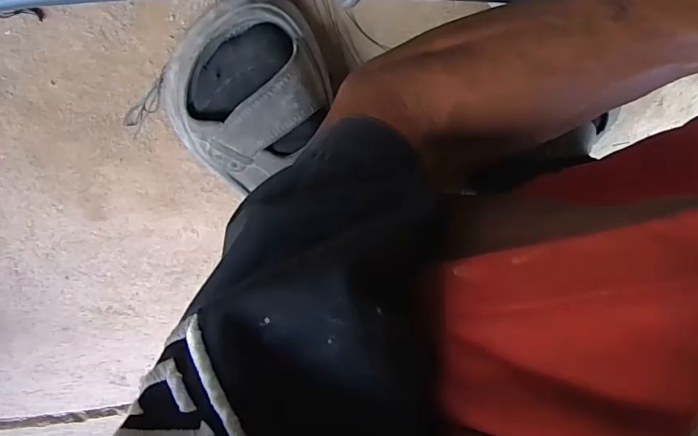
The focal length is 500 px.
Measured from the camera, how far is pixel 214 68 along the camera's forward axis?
30.4cm

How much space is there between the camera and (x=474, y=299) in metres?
0.135

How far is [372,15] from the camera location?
0.352 meters

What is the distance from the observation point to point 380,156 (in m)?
0.170

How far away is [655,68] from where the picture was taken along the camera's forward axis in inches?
6.72

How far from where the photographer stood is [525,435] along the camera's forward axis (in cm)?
10.4

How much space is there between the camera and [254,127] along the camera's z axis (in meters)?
0.316

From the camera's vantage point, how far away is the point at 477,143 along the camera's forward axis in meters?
0.200

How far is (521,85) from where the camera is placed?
0.175m
